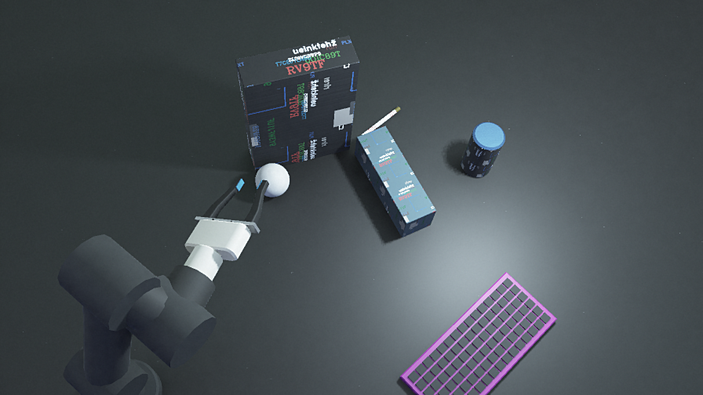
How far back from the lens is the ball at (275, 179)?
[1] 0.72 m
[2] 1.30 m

[2]

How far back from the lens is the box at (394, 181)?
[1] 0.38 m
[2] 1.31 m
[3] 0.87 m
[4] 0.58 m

[2]

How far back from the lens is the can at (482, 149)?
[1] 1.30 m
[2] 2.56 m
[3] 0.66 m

[1]

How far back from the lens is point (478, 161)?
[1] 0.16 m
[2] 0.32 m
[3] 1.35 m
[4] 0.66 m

[3]

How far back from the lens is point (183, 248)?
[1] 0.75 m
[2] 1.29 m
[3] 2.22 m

[2]

